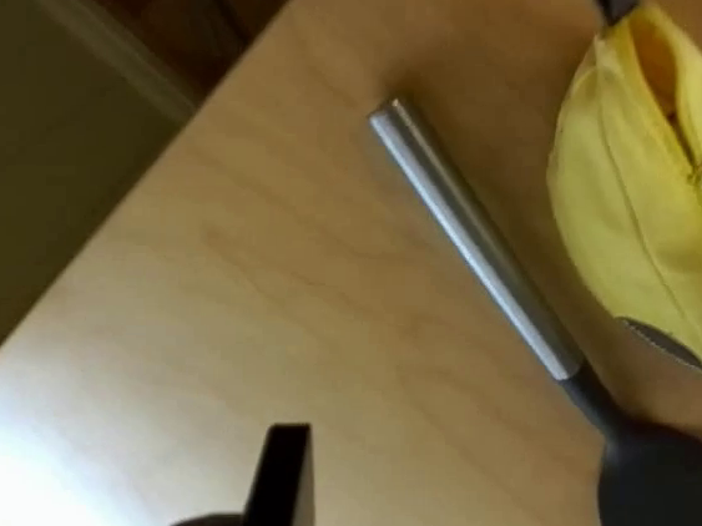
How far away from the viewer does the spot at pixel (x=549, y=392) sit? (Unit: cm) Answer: Its depth is about 48.5 centimeters.
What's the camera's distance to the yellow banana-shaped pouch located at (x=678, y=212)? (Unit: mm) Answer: 377 millimeters.
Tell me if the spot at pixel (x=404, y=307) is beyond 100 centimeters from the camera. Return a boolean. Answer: false
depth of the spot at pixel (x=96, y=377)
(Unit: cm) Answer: Its depth is about 52.0 centimeters.
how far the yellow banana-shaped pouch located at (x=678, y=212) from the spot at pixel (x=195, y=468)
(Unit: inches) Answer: Roughly 12.5 inches.
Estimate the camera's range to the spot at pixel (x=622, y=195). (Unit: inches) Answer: About 14.9 inches from the camera.
